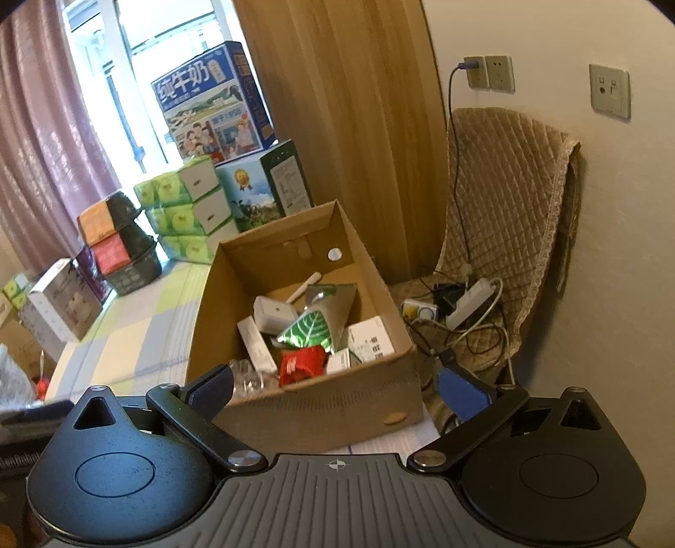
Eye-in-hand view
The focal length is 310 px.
Who's farther from the camera here, the point at [264, 215] or the point at [444, 187]?
Answer:
point at [444, 187]
How much farther than the point at [523, 169] is the point at [500, 370] from the camera? Answer in millimetres. Number only.
Answer:
207
I'm wondering how far the point at [95, 162] is from the point at [523, 169]. Answer in millimetres. Number only.
Answer:
1873
